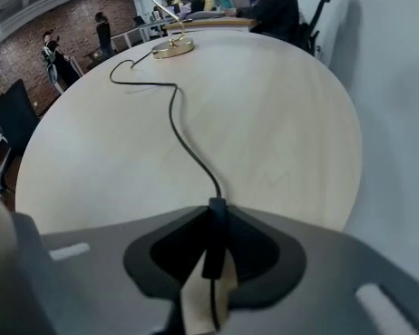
The difference in camera distance, the spot at (217, 41) minus the spot at (199, 135), is 20.1 centimeters.
In the real scene, the spot at (217, 41) and the spot at (245, 136) are separated by 47.3 centimeters, point to point.
In the real scene, the spot at (173, 65) and the spot at (132, 218) are separated by 36.3 centimeters, point to point.
